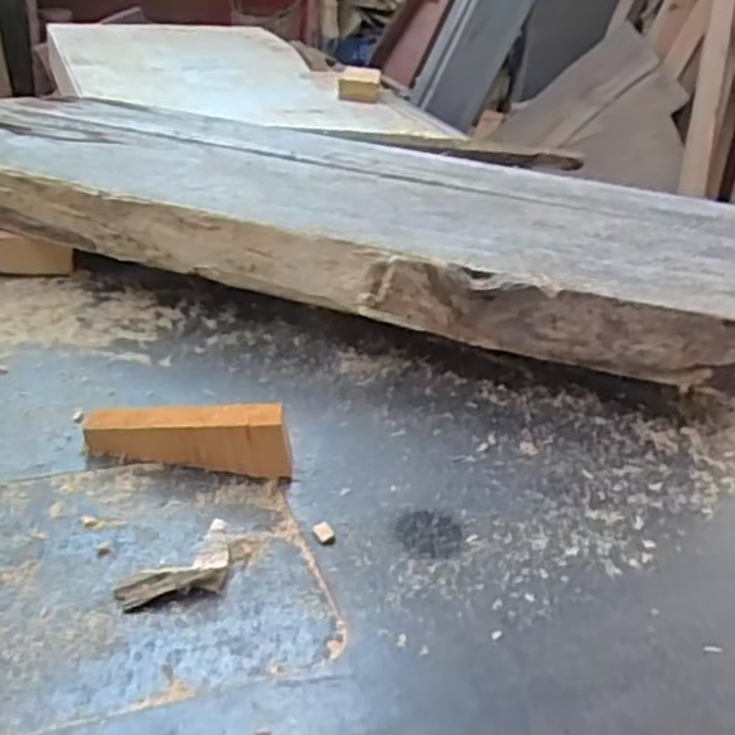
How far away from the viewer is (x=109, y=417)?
0.409 metres

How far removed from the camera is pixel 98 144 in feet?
2.065

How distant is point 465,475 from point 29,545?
21.0 cm

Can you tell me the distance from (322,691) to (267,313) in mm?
297

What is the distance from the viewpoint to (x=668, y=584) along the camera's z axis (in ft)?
1.227

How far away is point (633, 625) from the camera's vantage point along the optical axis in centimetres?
35.1

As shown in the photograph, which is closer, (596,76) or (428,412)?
(428,412)

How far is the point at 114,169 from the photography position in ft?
1.854

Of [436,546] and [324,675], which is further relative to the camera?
[436,546]

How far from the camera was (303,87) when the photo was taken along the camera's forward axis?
3.725 ft

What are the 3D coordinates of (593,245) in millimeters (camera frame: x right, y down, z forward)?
(143, -78, 539)

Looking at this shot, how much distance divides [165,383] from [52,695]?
21.1 centimetres

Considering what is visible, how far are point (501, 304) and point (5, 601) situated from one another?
290 millimetres

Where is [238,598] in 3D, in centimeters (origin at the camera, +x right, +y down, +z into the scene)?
(-5.3, 9.5, 34.0)

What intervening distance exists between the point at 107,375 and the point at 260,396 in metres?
0.091

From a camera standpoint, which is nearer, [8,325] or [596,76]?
[8,325]

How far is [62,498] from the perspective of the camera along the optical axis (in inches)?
14.91

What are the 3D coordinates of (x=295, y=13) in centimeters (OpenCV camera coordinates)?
(-20.8, -102.2, 236.7)

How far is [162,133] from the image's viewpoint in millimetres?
679

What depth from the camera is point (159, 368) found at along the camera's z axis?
19.05 inches

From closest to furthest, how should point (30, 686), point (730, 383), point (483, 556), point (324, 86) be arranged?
point (30, 686) < point (483, 556) < point (730, 383) < point (324, 86)

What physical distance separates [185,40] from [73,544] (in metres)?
1.211

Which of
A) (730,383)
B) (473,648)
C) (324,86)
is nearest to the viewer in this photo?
(473,648)
